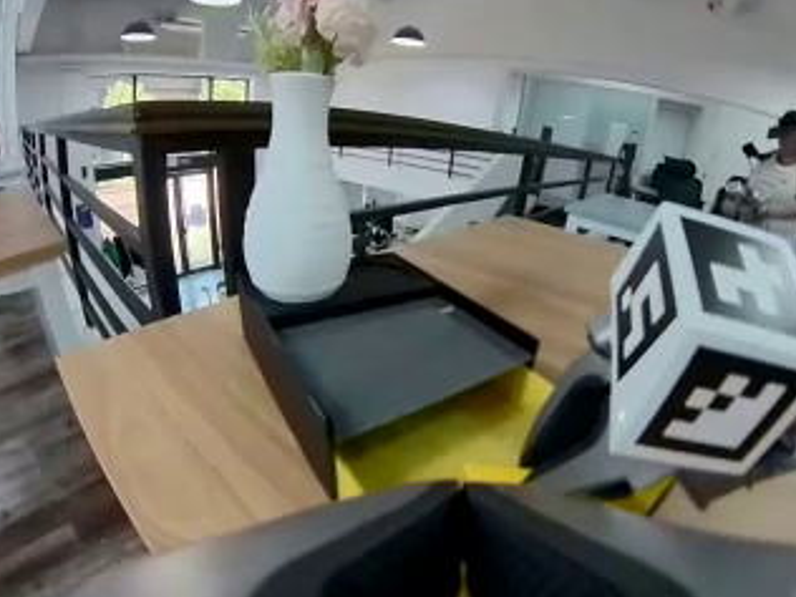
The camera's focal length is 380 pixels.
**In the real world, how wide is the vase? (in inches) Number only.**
3.0

